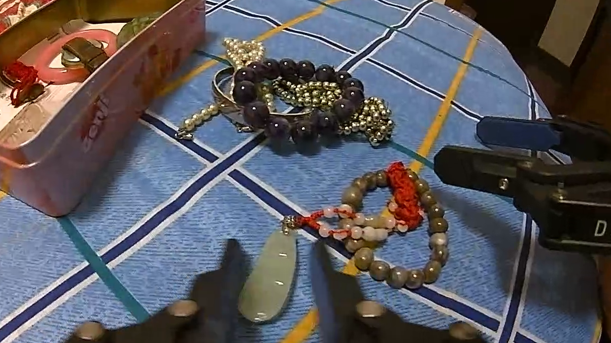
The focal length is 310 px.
(1) In the picture, is moving to the open pink tin at pixel (77, 109) from the centre a move towards or away from the right edge? Return JSON.
Solution: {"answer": "away from"}
(2) Sorting detections by x descending, would the open pink tin at pixel (77, 109) come after or before an object sitting exactly at the image centre? Return JSON.
Solution: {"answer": "after"}
